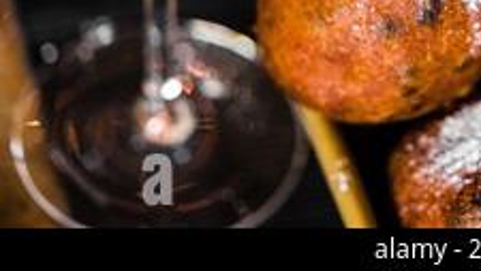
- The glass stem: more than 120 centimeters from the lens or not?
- No
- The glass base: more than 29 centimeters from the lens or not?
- Yes
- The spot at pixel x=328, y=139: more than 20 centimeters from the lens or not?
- Yes
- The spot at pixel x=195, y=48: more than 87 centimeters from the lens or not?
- No
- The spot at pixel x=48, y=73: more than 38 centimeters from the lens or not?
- Yes
